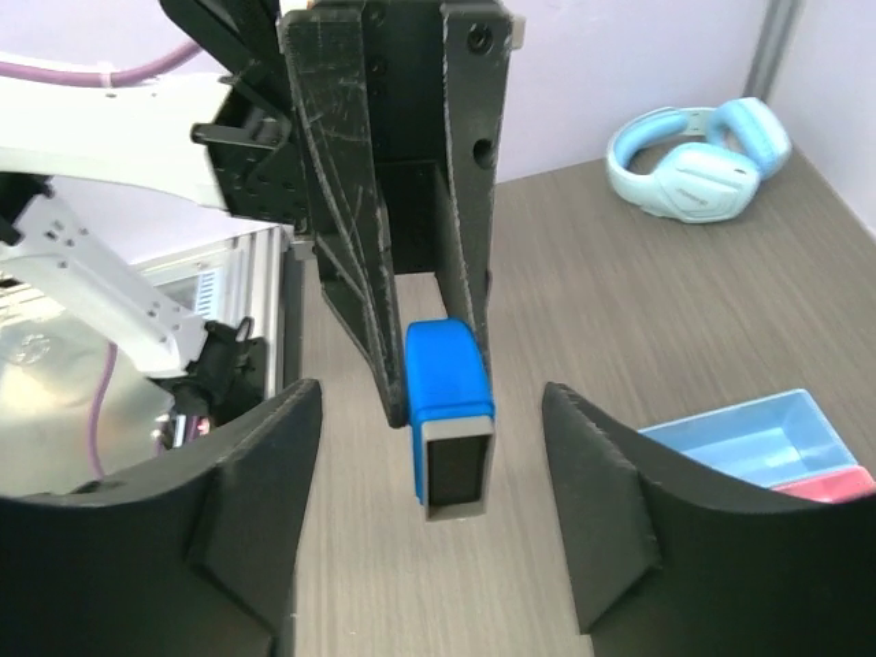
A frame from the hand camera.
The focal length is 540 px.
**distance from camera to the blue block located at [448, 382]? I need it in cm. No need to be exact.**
14 cm

